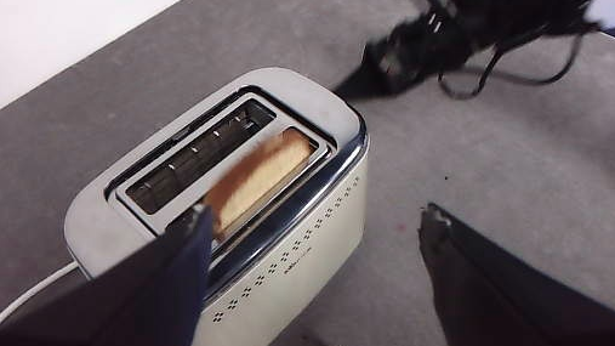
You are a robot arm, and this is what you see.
The remaining forward travel before the fingers are even with the slice at (257, 176) is 27.3 centimetres.
Laterally, the slice at (257, 176) lies away from the gripper tips by 4.8 centimetres left.
